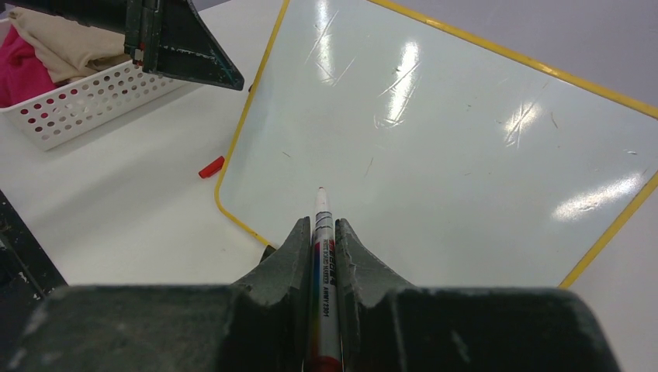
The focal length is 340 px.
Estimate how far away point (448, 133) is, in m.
0.293
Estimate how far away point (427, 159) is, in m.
0.303
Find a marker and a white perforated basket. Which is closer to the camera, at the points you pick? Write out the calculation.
Marker: pixel (325, 346), depth ~ 8.4 cm
White perforated basket: pixel (67, 111), depth ~ 46.0 cm
Comparison: 8.4 < 46.0
Closer to the camera: marker
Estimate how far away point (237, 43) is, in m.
0.678
